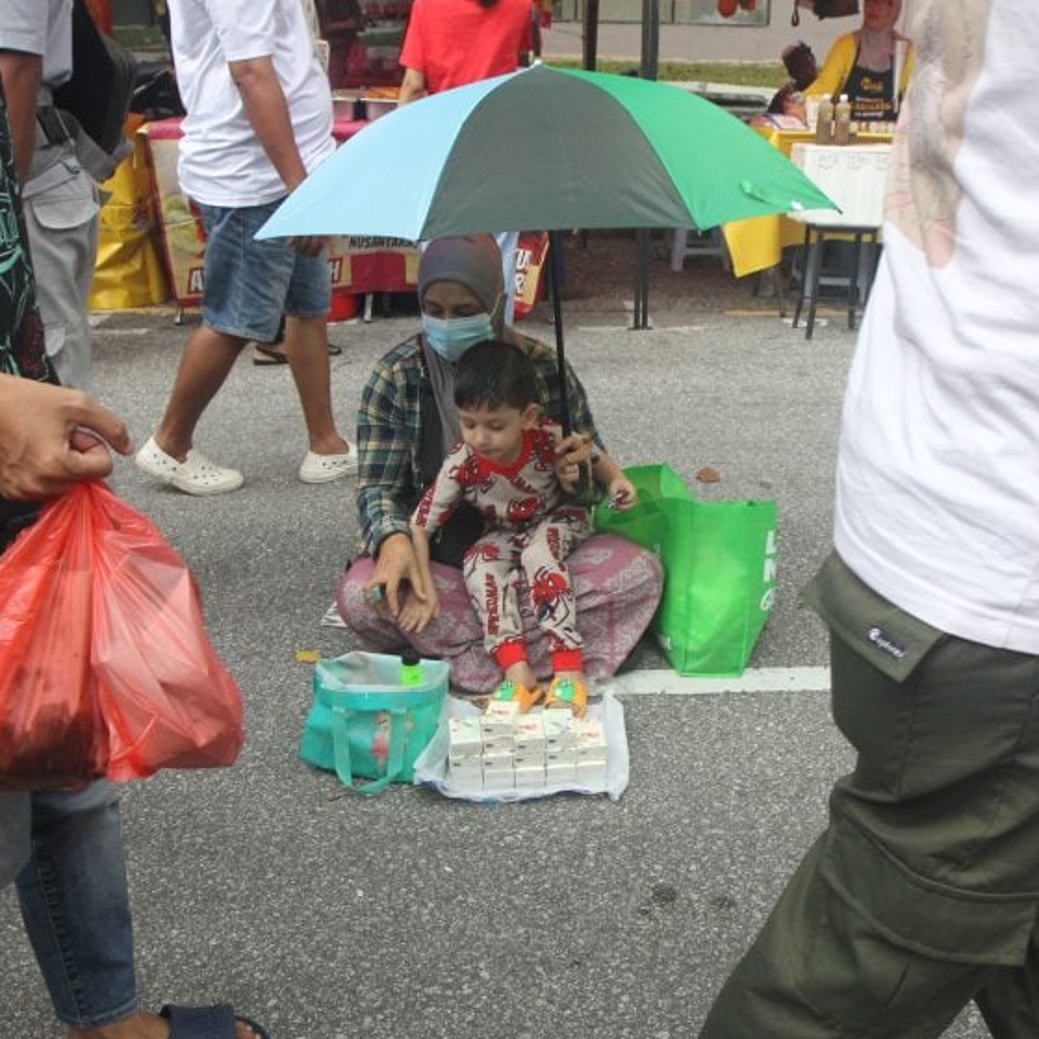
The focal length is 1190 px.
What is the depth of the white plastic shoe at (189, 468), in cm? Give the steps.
Opposite edges: (136, 451), (238, 489)
Actual size parallel to the image plane: about 37.7 cm
Size in pixels = sqrt((238 - 136)^2 + (489 - 451)^2) = 109 px
Depth = focal length * actual size / size in pixels = 1190 * 37.7 / 109 = 411.6 cm
